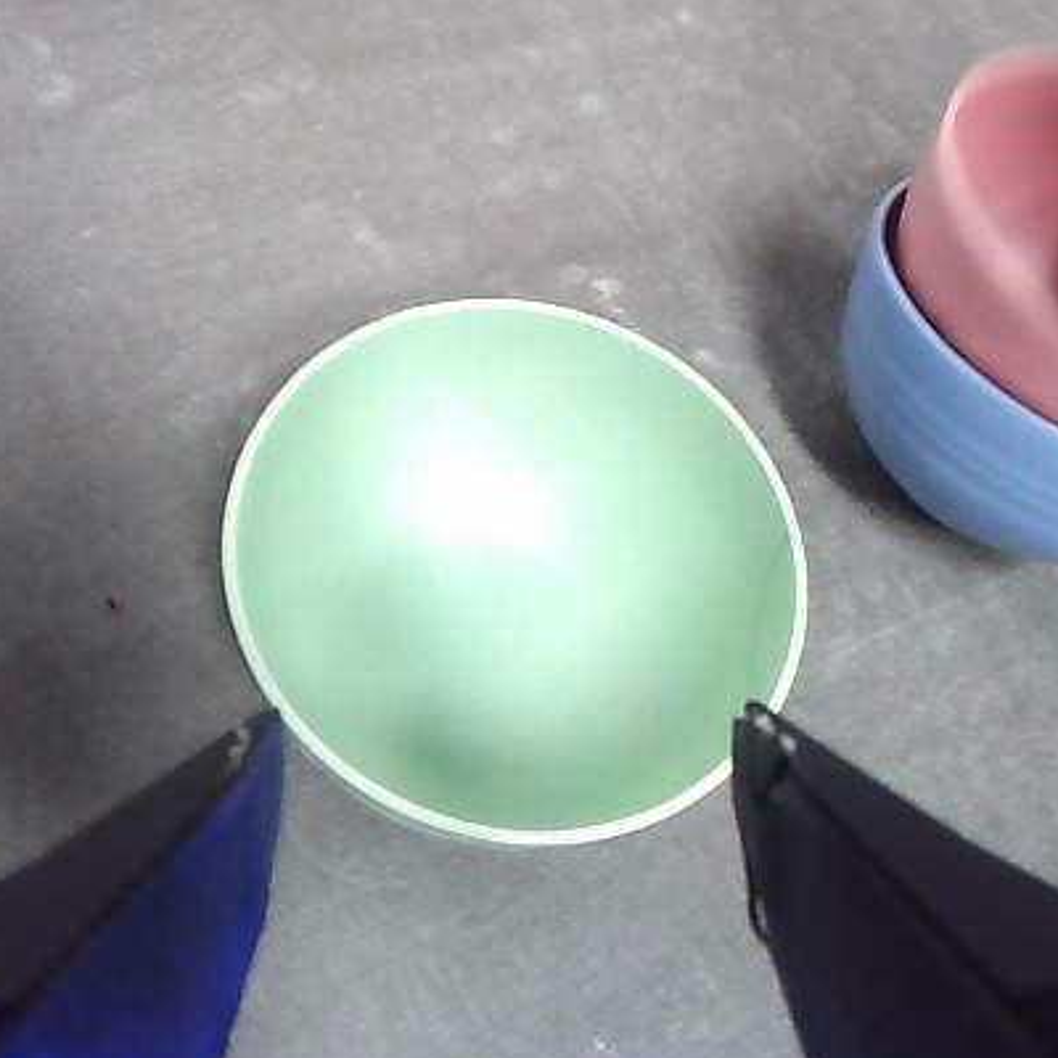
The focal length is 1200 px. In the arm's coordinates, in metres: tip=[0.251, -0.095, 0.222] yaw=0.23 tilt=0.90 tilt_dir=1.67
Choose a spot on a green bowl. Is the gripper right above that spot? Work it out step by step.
Green bowl: at (511, 554)
Going straight down, the gripper lands at: (387, 1019)
Error right in the picture ≈ 0.032 m
Error up in the picture ≈ 0.133 m
Picture right, in the arm's axes = (cos(yaw), sin(yaw)) = (cos(0.23), sin(0.23)) = (0.974, 0.228)
Picture up, in the arm's axes = (-sin(yaw), cos(yaw)) = (-0.228, 0.974)
Move = error right × picture right + error up × picture up = 0.032 × (0.974, 0.228) + 0.133 × (-0.228, 0.974) = (0.001, 0.137) m
Target = tip + move = (0.251, -0.095) + (0.001, 0.137) = (0.252, 0.042) m
Length of the move = √(0.001² + 0.137²) = 0.137 m
Lined up (within 0.02 m)? 0.137 ≥ 0.02, so no
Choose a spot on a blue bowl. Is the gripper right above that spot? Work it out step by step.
Blue bowl: at (987, 464)
Going straight down, the gripper lands at: (387, 1019)
Error right in the picture ≈ 0.153 m
Error up in the picture ≈ 0.131 m
Picture right, in the arm's axes = (cos(yaw), sin(yaw)) = (cos(0.23), sin(0.23)) = (0.974, 0.228)
Picture up, in the arm's axes = (-sin(yaw), cos(yaw)) = (-0.228, 0.974)
Move = error right × picture right + error up × picture up = 0.153 × (0.974, 0.228) + 0.131 × (-0.228, 0.974) = (0.119, 0.162) m
Target = tip + move = (0.251, -0.095) + (0.119, 0.162) = (0.370, 0.067) m
Length of the move = √(0.119² + 0.162²) = 0.201 m
Lined up (within 0.02 m)? 0.201 ≥ 0.02, so no
